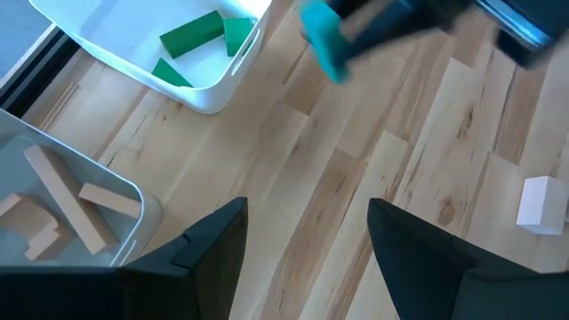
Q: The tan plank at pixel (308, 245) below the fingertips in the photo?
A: Yes.
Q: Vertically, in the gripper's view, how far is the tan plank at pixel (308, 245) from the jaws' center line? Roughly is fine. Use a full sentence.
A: In the gripper frame, the vertical correction needed to align with the tan plank at pixel (308, 245) is 14 centimeters down.
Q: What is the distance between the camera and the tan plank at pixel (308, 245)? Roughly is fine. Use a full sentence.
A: The tan plank at pixel (308, 245) is at a depth of 31 centimeters.
